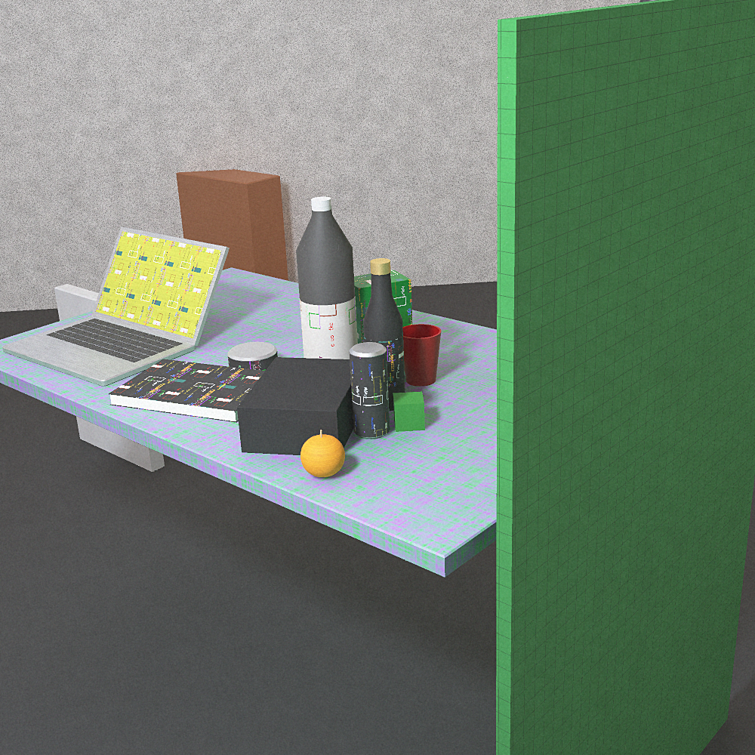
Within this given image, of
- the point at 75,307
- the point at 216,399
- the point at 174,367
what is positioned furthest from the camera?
the point at 75,307

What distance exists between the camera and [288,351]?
5.960 ft

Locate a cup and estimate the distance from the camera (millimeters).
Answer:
(421,353), 1612 millimeters

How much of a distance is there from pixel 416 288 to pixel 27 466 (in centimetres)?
192.7

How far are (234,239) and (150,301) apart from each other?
206.3 cm

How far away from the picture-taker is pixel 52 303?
166.65 inches

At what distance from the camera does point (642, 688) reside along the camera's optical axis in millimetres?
1464

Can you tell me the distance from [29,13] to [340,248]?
2844 millimetres

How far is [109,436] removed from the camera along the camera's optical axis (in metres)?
2.903

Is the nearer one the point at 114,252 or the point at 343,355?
the point at 343,355

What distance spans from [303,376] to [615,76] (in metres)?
0.675

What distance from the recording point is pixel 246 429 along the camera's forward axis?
1429 millimetres

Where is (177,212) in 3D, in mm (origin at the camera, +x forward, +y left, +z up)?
(4124, 816, 674)

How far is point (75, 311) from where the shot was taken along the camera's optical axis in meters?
2.808

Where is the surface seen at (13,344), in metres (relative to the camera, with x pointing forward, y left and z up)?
(1.878, 0.678, 0.061)

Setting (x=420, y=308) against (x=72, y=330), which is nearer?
(x=72, y=330)

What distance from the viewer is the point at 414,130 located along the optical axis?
406.4 cm

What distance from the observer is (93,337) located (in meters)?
1.895

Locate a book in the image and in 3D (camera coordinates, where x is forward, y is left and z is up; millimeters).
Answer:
(188,389), at (1618, 303, -20)
